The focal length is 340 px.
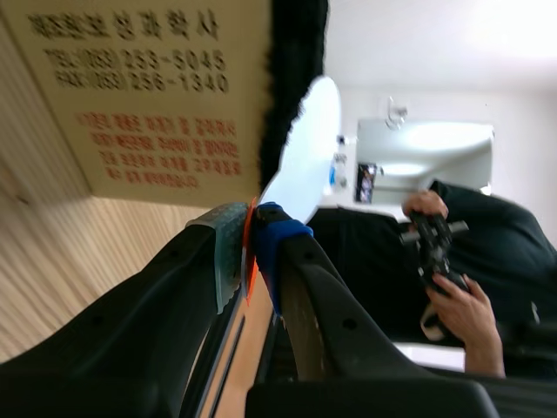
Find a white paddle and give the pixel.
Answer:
[305,152]

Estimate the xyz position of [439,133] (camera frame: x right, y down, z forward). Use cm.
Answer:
(104.9, -49.5, 228.8)

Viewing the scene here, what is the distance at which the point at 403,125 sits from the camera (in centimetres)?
228.3

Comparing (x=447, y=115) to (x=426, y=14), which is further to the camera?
(x=447, y=115)

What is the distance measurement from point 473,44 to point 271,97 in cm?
191.2

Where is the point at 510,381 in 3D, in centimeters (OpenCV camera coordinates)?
(41.0, 31.7, 60.8)

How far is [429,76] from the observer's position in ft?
6.528

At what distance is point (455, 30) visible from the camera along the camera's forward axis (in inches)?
60.30

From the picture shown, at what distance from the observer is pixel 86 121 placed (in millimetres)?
146

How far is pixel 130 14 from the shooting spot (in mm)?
112

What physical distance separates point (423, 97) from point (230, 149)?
2.376m

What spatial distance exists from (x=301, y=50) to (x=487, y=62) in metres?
2.074

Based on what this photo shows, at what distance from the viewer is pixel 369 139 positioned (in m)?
2.470

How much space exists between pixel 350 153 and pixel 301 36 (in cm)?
232.9

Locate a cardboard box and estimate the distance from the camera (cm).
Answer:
(144, 91), 12.9 cm

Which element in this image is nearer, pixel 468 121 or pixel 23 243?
pixel 23 243

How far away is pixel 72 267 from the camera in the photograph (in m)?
0.168

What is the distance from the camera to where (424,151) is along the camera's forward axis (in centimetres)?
250.9

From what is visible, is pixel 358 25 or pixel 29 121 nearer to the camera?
pixel 29 121
